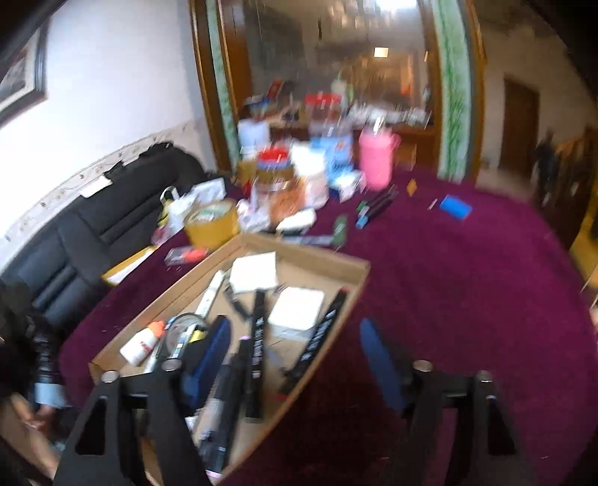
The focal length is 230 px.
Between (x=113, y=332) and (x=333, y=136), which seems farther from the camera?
(x=333, y=136)

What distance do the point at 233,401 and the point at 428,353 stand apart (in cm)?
19.4

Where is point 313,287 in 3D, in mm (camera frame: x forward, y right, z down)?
(284, 23, 37)

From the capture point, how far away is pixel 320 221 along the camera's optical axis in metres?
0.42

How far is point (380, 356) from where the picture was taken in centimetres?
8.1

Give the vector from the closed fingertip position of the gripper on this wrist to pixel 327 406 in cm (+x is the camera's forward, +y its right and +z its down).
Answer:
(4.3, 2.7, 9.6)

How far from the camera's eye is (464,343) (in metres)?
0.19

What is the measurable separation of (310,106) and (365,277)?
40.3 centimetres

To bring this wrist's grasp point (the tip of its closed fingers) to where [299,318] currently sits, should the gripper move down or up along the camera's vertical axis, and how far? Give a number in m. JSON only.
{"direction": "down", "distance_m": 0.023}

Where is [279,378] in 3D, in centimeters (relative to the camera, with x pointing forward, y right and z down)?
(18.9, -1.5, 11.1)

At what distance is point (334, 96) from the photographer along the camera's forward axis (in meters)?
0.41

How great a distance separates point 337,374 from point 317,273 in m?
0.14

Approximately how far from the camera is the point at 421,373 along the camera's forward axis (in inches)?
2.50

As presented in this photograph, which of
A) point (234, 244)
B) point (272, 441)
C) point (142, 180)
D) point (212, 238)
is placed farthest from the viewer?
point (142, 180)

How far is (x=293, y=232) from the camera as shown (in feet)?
1.25

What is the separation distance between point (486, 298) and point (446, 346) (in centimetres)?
11.2

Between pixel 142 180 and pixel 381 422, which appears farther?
pixel 142 180

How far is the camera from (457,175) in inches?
42.58

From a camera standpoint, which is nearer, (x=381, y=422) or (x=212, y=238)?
(x=381, y=422)

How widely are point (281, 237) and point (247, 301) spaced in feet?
0.45

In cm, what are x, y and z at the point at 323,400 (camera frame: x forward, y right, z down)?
(17.6, 2.6, 12.9)

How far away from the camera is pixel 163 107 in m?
1.18

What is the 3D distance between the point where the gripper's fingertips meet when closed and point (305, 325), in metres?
0.09

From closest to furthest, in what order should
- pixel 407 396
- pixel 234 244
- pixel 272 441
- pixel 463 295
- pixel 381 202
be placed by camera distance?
pixel 407 396 < pixel 272 441 < pixel 463 295 < pixel 234 244 < pixel 381 202

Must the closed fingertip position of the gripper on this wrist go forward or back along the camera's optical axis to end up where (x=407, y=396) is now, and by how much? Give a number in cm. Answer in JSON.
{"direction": "back", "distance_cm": 7.1}

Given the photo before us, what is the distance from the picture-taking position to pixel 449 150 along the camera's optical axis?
1.02 metres

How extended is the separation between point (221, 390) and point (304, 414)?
7.6 centimetres
